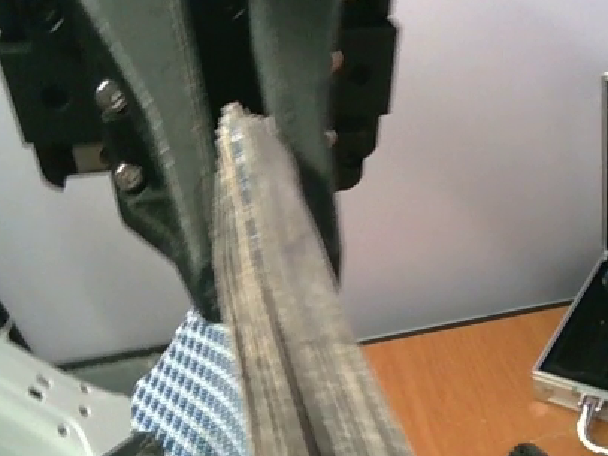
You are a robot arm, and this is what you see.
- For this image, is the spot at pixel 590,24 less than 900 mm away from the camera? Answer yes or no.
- Yes.
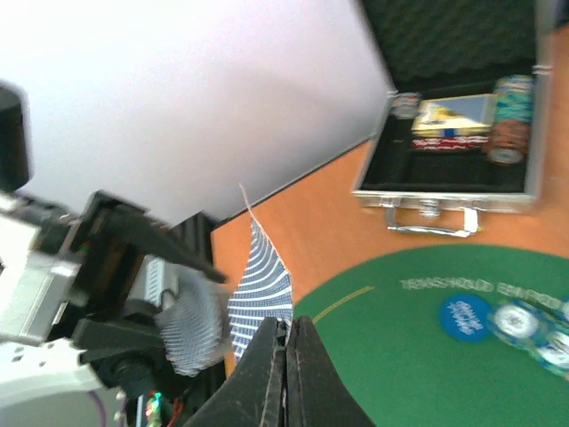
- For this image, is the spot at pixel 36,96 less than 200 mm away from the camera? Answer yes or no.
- No.
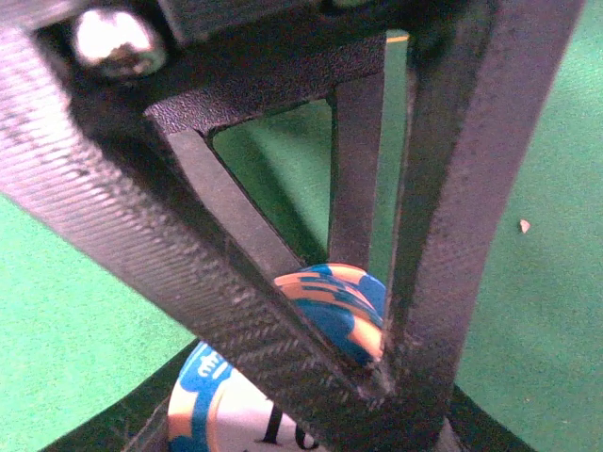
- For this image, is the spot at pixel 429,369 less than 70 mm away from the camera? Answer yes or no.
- Yes.
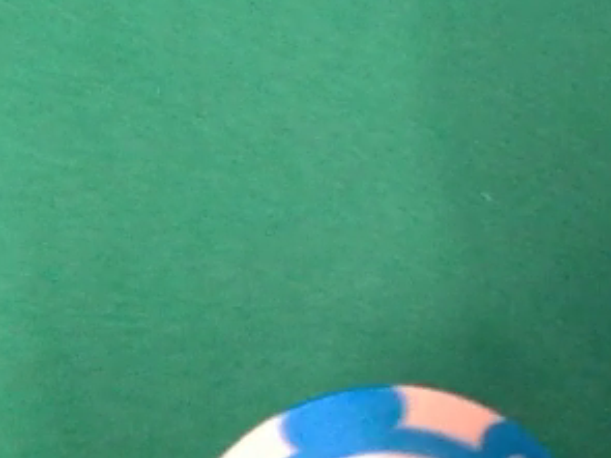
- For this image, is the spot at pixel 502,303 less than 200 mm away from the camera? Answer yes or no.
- Yes.
